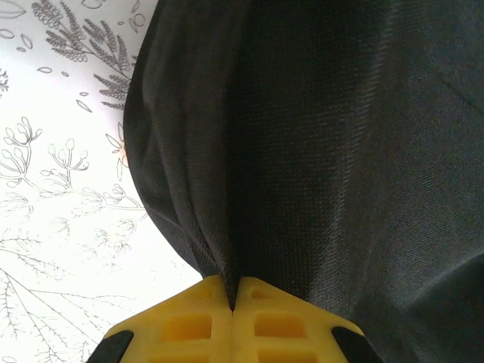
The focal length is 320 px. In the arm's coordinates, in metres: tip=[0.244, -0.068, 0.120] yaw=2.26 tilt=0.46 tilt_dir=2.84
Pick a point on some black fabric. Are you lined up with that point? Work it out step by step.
Black fabric: pixel (329, 143)
Spot straight below the gripper: (162, 200)
Error right in the picture ≈ 0.023 m
Error up in the picture ≈ 0.045 m
Picture right, in the arm's axes = (cos(yaw), sin(yaw)) = (cos(2.26), sin(2.26)) = (-0.636, 0.772)
Picture up, in the arm's axes = (-sin(yaw), cos(yaw)) = (-0.772, -0.636)
Move = error right × picture right + error up × picture up = 0.023 × (-0.636, 0.772) + 0.045 × (-0.772, -0.636) = (-0.049, -0.011) m
New position = tip + move = (0.244, -0.068) + (-0.049, -0.011) = (0.195, -0.079) m
Length of the move = √((-0.049)² + (-0.011)²) = 0.050 m
Lined up (within 0.02 m)? 0.050 ≥ 0.02, so no
